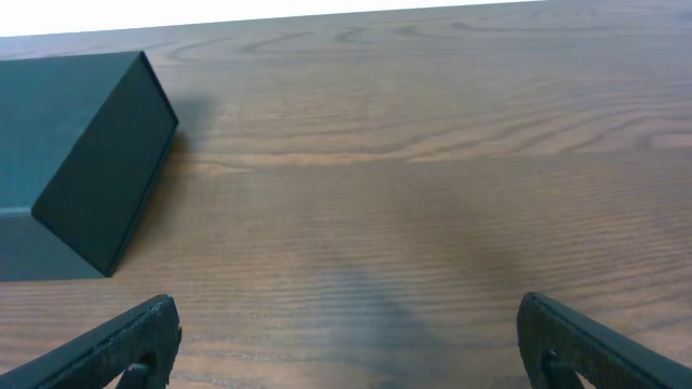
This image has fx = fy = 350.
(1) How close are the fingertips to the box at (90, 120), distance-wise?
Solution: I estimate 0.250 m.
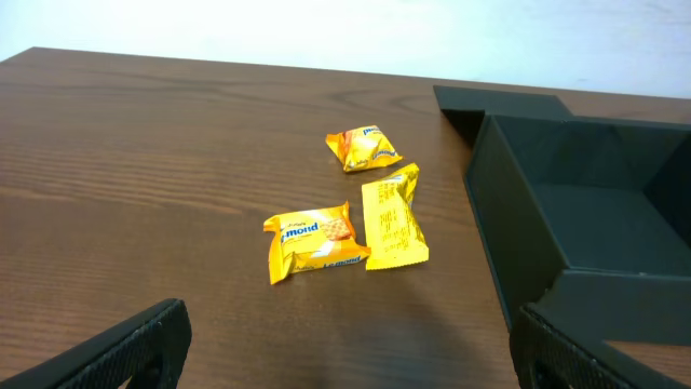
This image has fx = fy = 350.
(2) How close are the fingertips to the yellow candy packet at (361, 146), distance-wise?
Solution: I estimate 0.283 m.
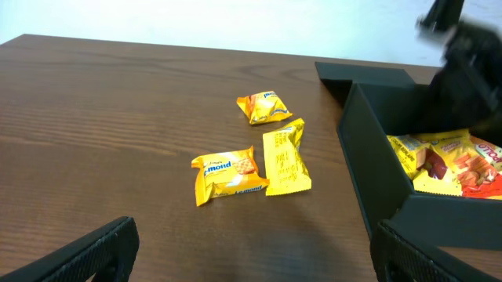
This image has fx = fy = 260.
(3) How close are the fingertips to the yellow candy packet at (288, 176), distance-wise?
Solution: I estimate 0.188 m.
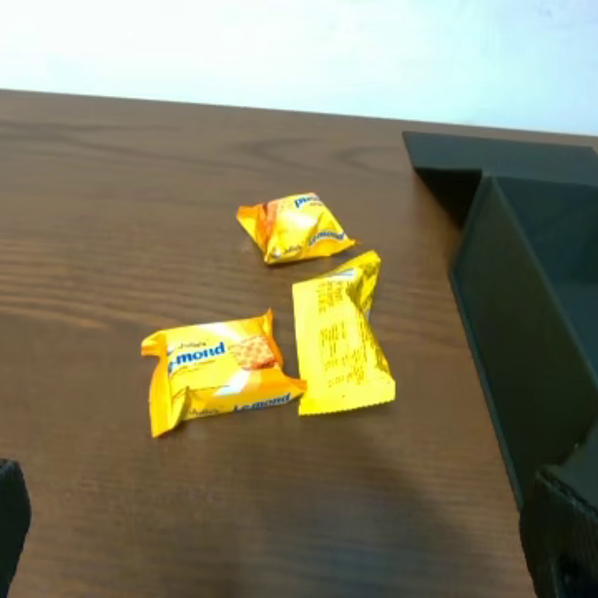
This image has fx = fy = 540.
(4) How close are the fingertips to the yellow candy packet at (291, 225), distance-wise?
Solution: I estimate 0.283 m.
